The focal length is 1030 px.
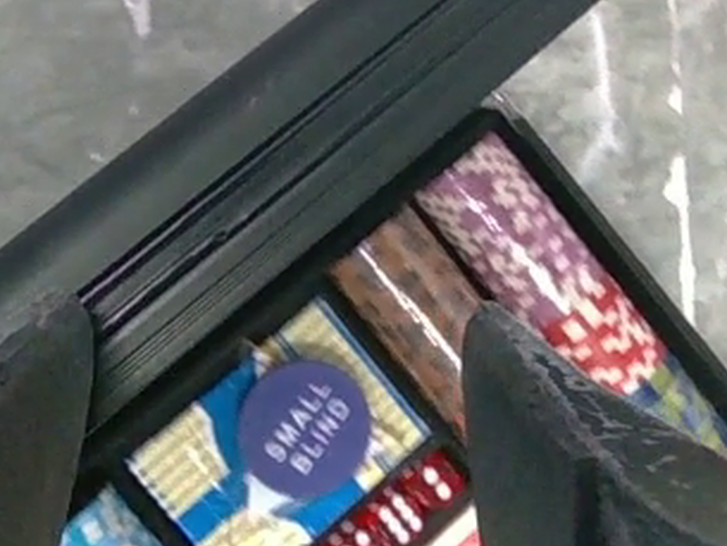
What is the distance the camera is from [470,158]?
1.219 ft

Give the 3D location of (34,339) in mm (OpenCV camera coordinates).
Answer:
(-39, 8, 121)

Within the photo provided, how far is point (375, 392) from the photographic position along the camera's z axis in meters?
0.381

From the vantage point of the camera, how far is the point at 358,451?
14.52 inches

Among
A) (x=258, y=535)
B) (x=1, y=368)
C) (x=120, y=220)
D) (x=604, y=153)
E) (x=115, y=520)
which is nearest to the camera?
(x=1, y=368)

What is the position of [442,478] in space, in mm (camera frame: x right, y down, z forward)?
(28, 75, 388)

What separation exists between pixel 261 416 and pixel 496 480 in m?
0.246

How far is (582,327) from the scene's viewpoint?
380 mm

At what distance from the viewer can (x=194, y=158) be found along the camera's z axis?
0.159 meters

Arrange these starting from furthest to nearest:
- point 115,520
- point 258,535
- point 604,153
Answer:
point 604,153 → point 258,535 → point 115,520

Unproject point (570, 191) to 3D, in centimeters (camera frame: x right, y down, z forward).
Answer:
(7.8, -3.1, 39.1)

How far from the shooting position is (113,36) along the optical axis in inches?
15.23

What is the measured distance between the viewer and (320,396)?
0.365 m

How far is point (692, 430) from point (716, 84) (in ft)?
0.503

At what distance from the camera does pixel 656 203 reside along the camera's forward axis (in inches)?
17.29

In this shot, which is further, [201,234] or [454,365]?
[454,365]

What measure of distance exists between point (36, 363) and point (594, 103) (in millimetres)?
351

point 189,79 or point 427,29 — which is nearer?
point 427,29

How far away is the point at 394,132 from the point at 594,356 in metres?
0.239

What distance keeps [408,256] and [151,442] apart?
11.1 centimetres

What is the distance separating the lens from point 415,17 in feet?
0.531

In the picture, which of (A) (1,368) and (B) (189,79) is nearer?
(A) (1,368)
